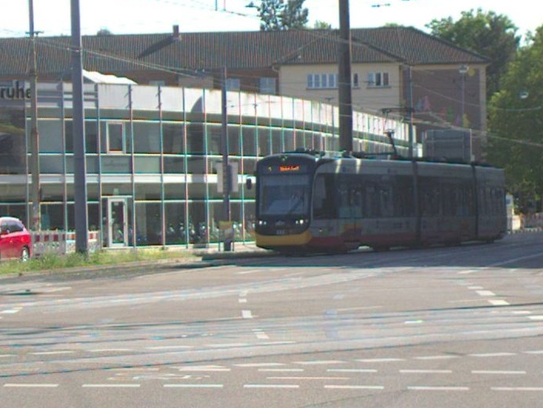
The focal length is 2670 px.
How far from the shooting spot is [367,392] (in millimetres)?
22489

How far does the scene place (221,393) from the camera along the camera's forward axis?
22236mm

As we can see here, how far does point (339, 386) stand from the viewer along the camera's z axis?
908 inches

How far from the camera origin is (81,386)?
23.0 meters

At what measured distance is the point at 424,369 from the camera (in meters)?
24.9
